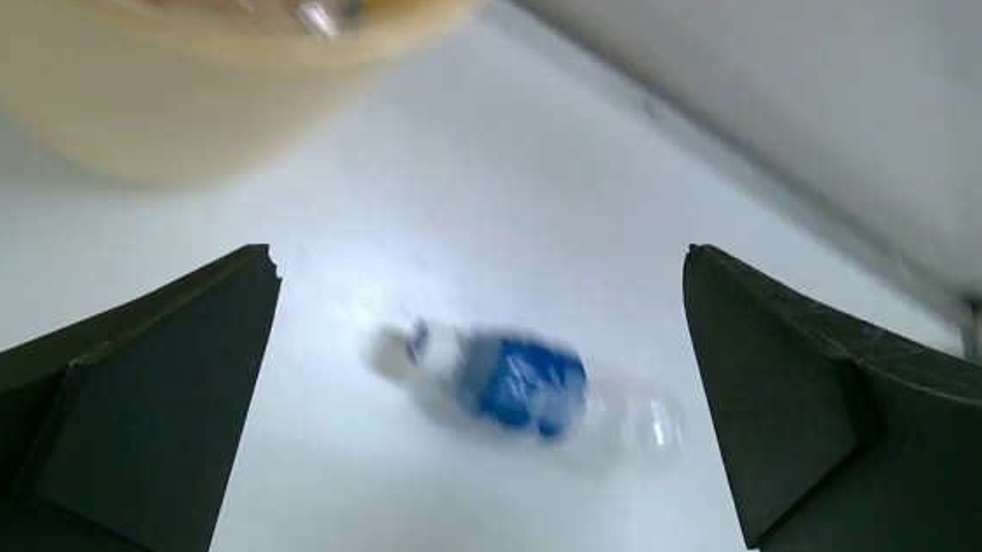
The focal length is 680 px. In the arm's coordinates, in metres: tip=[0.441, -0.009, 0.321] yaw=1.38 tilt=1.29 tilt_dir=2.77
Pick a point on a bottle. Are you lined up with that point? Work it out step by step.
Bottle: pixel (523, 387)
Spot straight below the gripper: (216, 365)
Error right in the image ≈ 0.173 m
Error up in the image ≈ -0.010 m
Image right, in the arm's axes = (cos(yaw), sin(yaw)) = (cos(1.38), sin(1.38)) = (0.190, 0.982)
Image up, in the arm's axes = (-sin(yaw), cos(yaw)) = (-0.982, 0.190)
Move = error right × image right + error up × image up = 0.173 × (0.190, 0.982) + (-0.010) × (-0.982, 0.190) = (0.043, 0.168) m
Goal = tip + move = (0.441, -0.009) + (0.043, 0.168) = (0.484, 0.159) m
Distance to move = √(0.043² + 0.168²) = 0.173 m
Lined up (within 0.02 m)? 0.173 ≥ 0.02, so no
